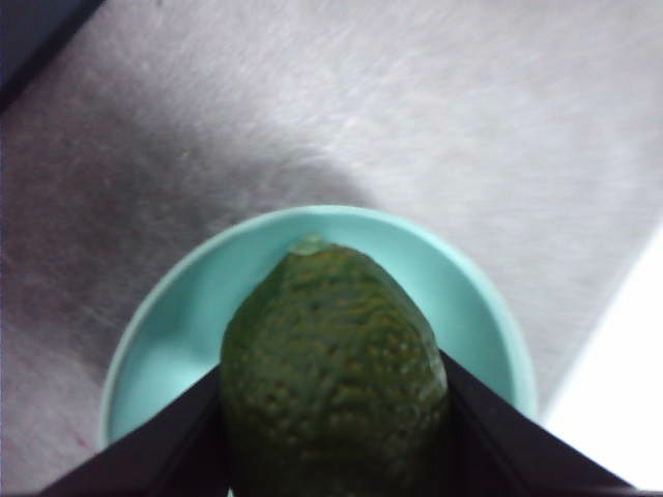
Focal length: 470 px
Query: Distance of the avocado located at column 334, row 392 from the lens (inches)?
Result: Roughly 3.1 in from the viewpoint.
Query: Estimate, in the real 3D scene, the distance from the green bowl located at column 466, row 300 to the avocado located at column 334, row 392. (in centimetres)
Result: Looks like 9.5 cm.
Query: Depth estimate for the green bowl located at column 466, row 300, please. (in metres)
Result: The camera is 0.163 m from the green bowl located at column 466, row 300.
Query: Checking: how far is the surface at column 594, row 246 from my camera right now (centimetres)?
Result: Looks like 22.3 cm.
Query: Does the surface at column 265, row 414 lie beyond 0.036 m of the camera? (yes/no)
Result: yes
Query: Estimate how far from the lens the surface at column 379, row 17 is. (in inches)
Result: Somewhere near 8.0 in.
